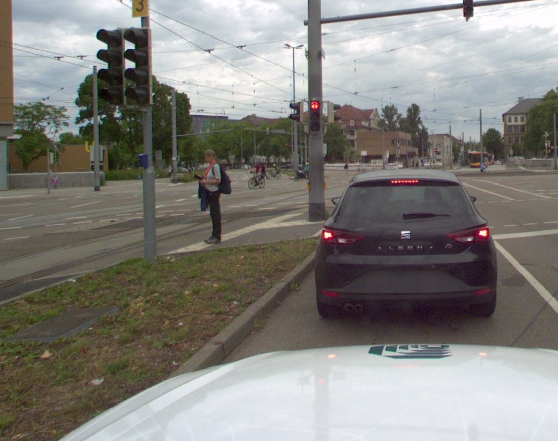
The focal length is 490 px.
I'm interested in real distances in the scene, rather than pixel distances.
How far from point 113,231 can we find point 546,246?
34.8 ft

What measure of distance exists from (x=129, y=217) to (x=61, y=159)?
65814 millimetres

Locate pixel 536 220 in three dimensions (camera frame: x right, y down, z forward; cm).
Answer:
(664, 8, 1159)

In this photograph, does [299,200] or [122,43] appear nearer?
[122,43]

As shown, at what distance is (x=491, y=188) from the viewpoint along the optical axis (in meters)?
24.9

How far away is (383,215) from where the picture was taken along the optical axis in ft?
14.3

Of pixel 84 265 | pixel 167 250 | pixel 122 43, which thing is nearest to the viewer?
pixel 122 43

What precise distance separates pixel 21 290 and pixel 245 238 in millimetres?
4180

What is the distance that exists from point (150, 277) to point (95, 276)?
1015mm

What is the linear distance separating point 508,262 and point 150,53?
598cm

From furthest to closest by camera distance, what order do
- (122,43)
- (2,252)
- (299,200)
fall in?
1. (299,200)
2. (2,252)
3. (122,43)

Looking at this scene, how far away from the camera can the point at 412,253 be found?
4185 mm

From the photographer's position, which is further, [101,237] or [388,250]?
[101,237]

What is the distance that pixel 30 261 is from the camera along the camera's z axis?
1026 cm

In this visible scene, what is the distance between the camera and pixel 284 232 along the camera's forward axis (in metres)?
11.3

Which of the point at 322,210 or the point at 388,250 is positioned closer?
the point at 388,250

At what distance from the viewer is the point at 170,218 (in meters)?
16.9

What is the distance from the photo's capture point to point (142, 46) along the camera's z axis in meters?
7.44

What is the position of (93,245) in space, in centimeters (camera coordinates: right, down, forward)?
(-366, 43, 1181)

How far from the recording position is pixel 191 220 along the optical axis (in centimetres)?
1604

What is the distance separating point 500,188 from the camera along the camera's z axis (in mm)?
24756

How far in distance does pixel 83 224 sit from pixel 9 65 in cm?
6392

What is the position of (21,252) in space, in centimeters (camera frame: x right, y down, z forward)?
(-472, 51, 1126)
